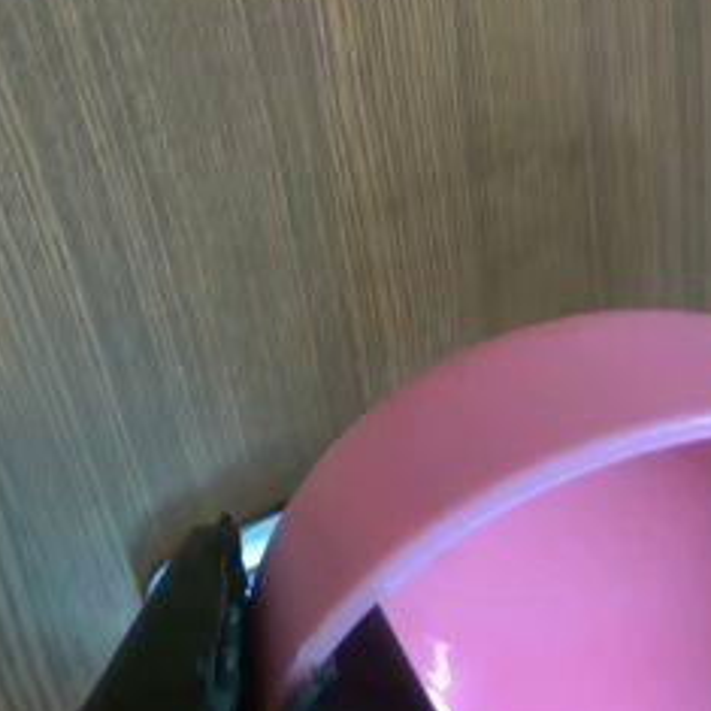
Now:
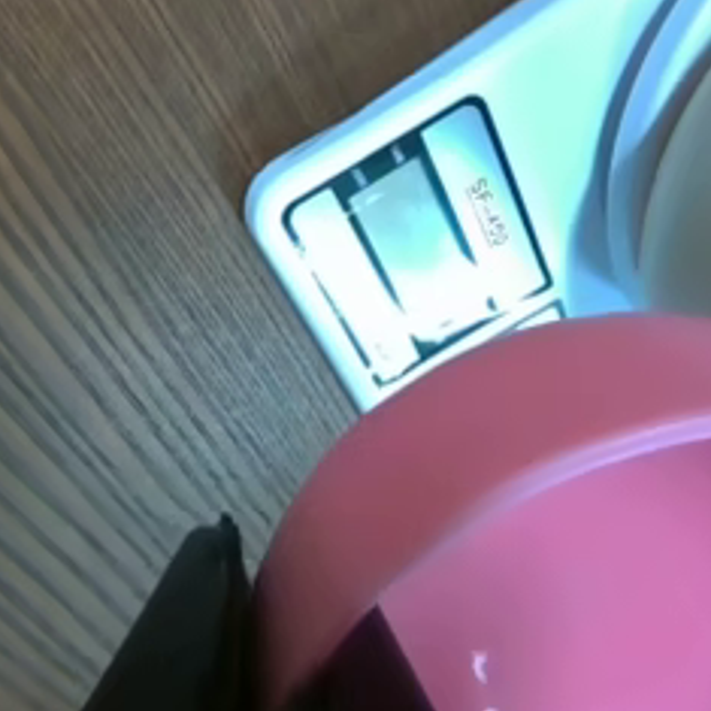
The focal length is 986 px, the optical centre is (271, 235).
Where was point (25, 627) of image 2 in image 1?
out of view
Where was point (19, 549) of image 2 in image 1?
out of view
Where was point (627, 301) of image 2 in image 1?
hidden
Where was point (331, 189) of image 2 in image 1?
hidden
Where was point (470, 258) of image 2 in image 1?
hidden
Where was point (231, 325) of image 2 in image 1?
hidden
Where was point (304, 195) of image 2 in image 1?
hidden
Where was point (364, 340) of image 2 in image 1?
hidden
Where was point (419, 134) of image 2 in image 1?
hidden
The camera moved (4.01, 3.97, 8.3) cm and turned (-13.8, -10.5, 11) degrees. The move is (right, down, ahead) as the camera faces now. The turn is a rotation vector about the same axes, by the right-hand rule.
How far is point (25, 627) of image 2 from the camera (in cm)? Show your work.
In image 1: out of view, so can't triangulate
Depth by eye ≈ 27.5 cm
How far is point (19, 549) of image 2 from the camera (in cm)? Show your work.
In image 1: out of view, so can't triangulate
Depth by eye ≈ 26.1 cm
